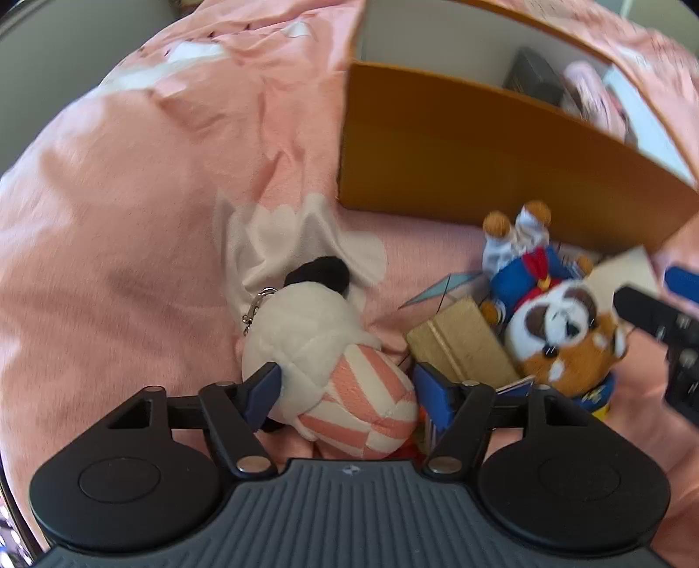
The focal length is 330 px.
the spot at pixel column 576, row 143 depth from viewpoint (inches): 5
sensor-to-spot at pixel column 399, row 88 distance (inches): 5
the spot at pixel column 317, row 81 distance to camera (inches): 11
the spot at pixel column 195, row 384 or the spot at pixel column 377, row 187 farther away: spot at pixel column 377, row 187
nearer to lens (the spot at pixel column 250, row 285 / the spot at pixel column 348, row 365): spot at pixel column 348, row 365
